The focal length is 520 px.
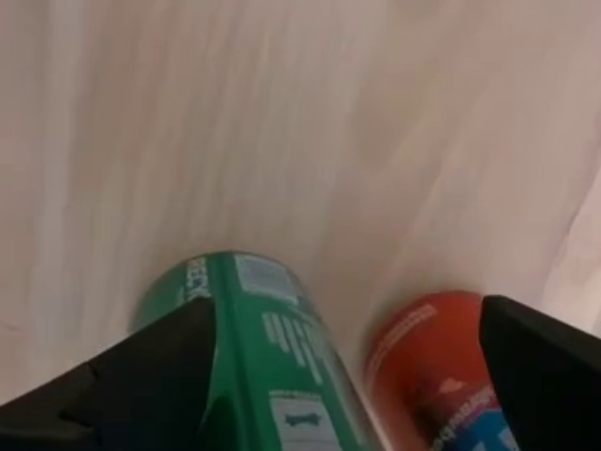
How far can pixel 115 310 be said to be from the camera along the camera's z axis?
0.611 ft

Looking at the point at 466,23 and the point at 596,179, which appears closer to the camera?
the point at 466,23

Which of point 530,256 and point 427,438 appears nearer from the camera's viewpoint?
point 427,438

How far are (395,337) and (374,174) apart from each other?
0.059 metres

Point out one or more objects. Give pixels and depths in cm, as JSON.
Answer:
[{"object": "green can", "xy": [269, 384], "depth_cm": 9.9}]

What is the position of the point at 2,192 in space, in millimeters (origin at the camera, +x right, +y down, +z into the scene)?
(-102, -11, 178)

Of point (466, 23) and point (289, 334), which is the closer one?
point (289, 334)

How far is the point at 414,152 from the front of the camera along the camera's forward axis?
180 mm

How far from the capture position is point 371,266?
0.194 metres

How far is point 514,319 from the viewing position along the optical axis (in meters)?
0.091

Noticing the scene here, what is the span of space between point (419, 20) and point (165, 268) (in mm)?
117

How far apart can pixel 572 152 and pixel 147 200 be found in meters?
0.157

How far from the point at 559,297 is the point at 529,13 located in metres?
0.169

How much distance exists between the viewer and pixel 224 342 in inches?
4.55

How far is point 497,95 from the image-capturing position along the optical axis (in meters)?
0.179

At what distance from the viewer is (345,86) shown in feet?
0.545

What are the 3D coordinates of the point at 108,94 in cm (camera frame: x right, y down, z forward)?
(-5.6, -3.8, 15.3)

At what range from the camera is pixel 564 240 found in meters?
0.266
